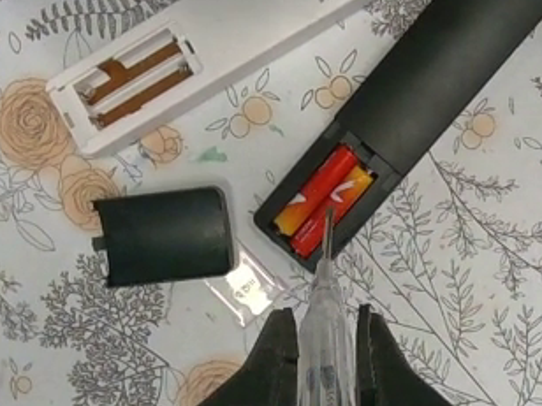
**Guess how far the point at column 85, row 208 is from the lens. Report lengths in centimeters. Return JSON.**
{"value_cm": 31.1}

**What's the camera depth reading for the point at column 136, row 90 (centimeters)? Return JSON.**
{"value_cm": 28.7}

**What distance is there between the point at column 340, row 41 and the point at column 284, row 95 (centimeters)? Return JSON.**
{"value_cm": 3.3}

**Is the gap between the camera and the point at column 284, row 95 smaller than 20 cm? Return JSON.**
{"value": false}

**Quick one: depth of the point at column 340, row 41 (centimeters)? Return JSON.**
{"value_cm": 29.0}

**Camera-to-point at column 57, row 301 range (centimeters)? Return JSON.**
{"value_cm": 31.5}

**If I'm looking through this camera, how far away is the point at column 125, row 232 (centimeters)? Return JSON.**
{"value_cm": 30.0}

